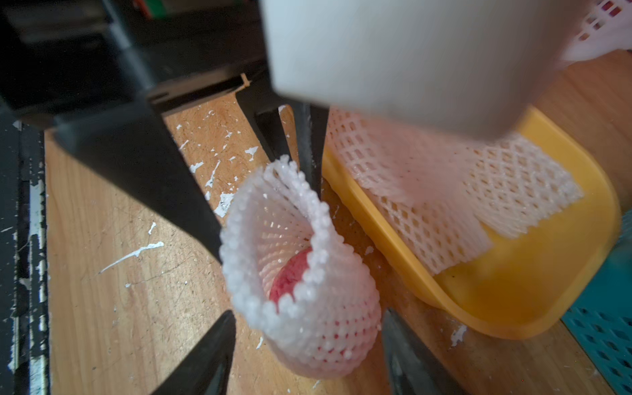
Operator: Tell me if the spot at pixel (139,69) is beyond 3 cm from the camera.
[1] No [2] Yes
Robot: 2
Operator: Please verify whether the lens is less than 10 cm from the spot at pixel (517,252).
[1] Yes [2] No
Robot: 2
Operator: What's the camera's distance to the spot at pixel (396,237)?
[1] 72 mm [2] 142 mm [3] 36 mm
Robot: 2
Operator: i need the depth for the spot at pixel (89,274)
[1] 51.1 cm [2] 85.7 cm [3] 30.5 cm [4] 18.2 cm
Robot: 4
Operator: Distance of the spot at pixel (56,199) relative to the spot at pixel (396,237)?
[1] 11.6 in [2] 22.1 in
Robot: 1
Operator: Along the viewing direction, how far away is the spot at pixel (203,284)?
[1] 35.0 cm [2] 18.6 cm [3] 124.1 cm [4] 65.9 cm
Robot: 2
